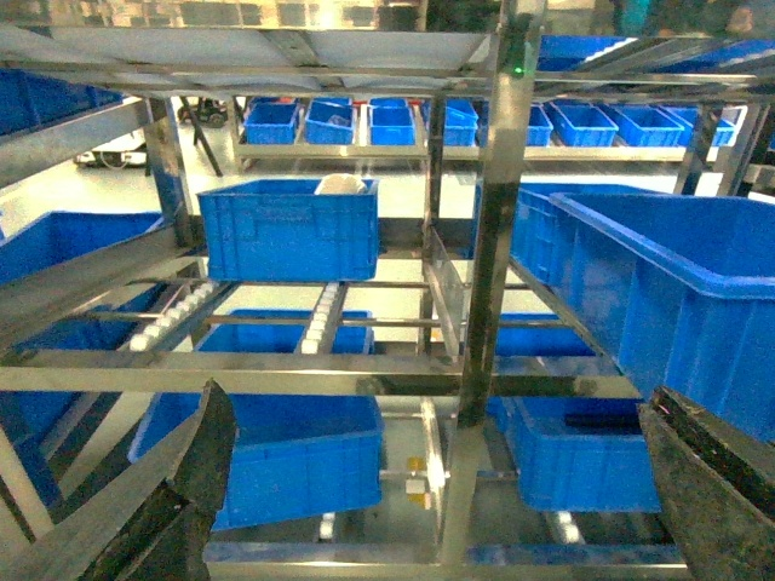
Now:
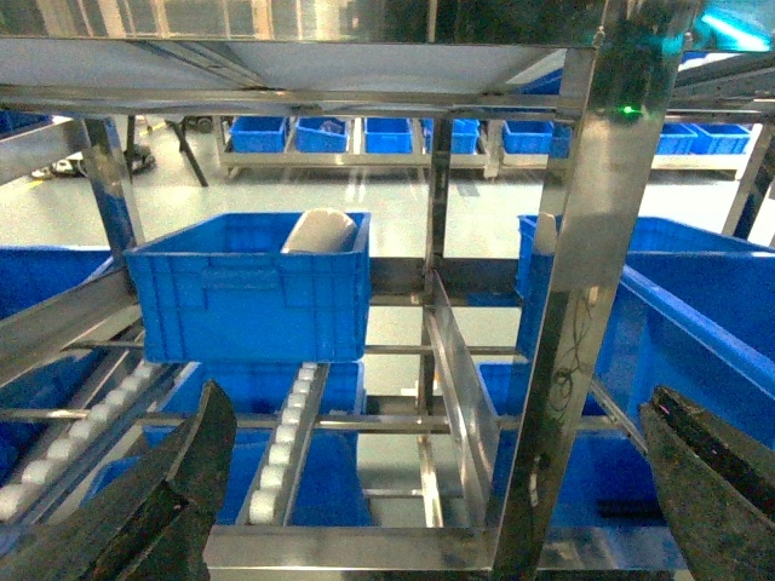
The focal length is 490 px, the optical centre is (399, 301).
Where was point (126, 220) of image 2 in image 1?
[179, 190]
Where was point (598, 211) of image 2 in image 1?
[508, 122]
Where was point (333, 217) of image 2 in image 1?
[348, 180]
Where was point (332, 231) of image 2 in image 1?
[348, 191]
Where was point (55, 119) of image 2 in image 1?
[126, 99]
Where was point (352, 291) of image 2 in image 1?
[367, 225]
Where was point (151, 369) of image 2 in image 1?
[213, 286]
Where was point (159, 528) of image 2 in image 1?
on the gripper
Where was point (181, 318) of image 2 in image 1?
[237, 246]
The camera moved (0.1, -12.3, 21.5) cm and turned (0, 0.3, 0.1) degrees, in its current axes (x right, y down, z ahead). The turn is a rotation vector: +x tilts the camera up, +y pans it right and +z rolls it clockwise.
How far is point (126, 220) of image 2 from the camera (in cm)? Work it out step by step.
In image 1: (179, 190)
Lens distortion: small
Corrected for the turn = (179, 190) rotated by (0, -0.3, -0.1) degrees = (176, 190)
Shift in x = 176 - 126 = 50 px
Pixels from centre = 176 - 399 = -223 px
Depth = (focal length * move right - pixels from centre * move ahead) / shift = (490 * 0.1 - (-223) * 21.5) / 50 = (49 - (-4794.5)) / 50 = 4843.5 / 50 = 96.9 cm
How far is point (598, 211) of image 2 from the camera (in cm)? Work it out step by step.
In image 1: (508, 122)
Lens distortion: small
Corrected for the turn = (508, 122) rotated by (0, -0.3, -0.1) degrees = (505, 122)
Shift in x = 505 - 598 = -93 px
Pixels from centre = 505 - 399 = 106 px
Depth = (focal length * move right - pixels from centre * move ahead) / shift = (490 * 0.1 - 106 * 21.5) / (-93) = (49 - 2279) / (-93) = -2230 / (-93) = 24.0 cm
